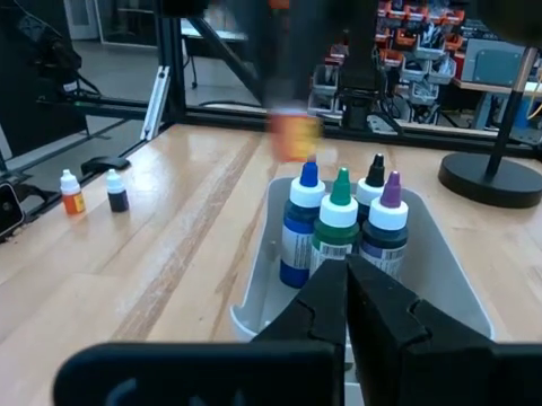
* **farther from viewpoint the whitish plastic tray at (442, 281) vs the black bottle at (115, 188):** The black bottle.
* **shallower of the orange bottle at (71, 193) and pixel (36, 53):** The orange bottle at (71, 193).
* **estimated depth of pixel (63, 226):** 40.6 cm.
* **closer: pixel (454, 23) or pixel (218, 303):** Pixel (218, 303).
